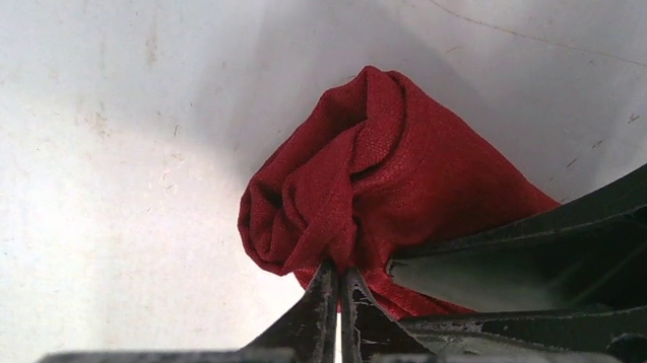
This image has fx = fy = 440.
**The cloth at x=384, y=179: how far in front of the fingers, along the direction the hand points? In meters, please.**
around 0.013 meters

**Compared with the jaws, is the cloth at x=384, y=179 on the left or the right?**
right

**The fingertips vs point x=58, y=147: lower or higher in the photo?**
lower

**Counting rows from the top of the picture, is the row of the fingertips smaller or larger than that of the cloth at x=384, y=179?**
larger

